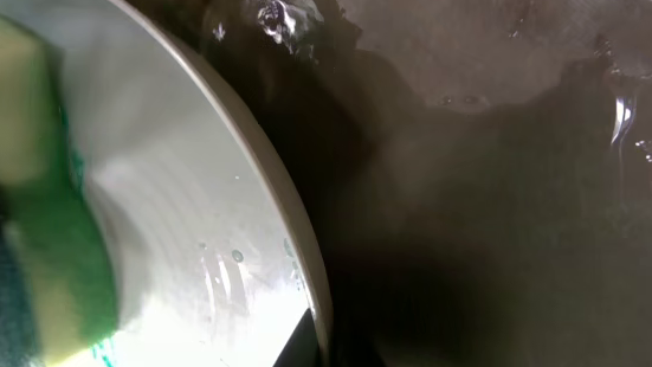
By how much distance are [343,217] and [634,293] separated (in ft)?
0.187

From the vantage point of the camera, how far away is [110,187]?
0.392 feet

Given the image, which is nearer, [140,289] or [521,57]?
[521,57]

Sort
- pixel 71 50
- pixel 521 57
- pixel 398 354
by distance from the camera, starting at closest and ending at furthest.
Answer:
pixel 521 57
pixel 398 354
pixel 71 50

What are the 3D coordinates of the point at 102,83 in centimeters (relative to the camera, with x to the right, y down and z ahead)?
(-6.4, -2.9, 11.0)

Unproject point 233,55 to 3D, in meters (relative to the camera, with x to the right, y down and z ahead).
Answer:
(-0.023, -0.032, 0.095)

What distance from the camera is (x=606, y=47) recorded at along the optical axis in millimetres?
61

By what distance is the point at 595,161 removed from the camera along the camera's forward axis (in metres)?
0.065

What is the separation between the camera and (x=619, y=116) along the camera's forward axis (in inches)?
2.46

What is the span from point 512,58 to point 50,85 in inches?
5.10

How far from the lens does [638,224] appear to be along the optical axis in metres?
0.064

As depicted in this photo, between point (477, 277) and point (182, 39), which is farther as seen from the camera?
point (182, 39)

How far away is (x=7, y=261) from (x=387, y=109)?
0.120 metres

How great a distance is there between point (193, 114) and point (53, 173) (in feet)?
0.203

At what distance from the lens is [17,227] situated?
0.384ft

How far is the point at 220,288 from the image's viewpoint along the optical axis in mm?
106

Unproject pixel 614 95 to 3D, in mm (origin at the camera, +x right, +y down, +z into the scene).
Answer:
(47, -14, 62)

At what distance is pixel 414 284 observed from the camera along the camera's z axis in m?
0.086

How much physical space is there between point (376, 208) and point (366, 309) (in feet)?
0.085

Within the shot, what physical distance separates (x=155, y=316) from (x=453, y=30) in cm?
11.9

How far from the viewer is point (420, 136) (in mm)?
78

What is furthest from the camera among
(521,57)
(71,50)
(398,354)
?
(71,50)
